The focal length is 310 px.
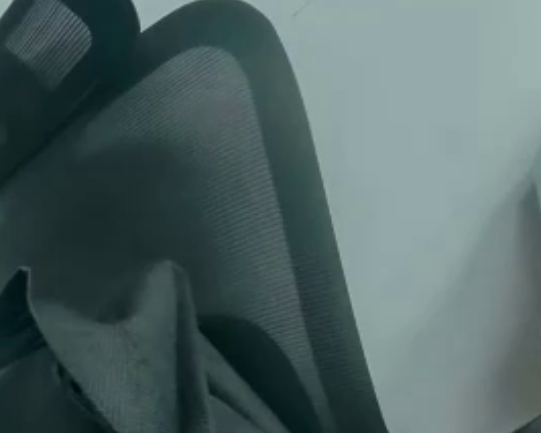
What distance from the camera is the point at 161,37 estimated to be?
11.33 inches

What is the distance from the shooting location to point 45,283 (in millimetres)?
287

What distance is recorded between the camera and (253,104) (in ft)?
0.967

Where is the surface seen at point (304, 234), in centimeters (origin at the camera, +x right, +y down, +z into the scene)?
(2.9, 1.5, 28.3)

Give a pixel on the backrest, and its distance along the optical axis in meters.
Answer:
[214, 183], 0.297 meters

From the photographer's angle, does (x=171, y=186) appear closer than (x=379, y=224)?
Yes

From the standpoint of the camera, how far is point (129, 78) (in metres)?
0.291

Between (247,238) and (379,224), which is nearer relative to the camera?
(247,238)

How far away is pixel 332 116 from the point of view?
381 millimetres

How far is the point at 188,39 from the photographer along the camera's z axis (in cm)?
29.4

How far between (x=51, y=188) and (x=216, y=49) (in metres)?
0.224

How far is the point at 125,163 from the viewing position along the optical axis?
0.974 feet

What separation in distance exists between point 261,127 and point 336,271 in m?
0.142

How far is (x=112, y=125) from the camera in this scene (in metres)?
0.296

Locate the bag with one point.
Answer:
(133, 366)

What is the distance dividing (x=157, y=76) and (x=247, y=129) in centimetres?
10.5

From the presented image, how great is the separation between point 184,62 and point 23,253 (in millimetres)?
281

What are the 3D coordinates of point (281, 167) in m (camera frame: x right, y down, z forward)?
(0.010, -0.043, 0.289)
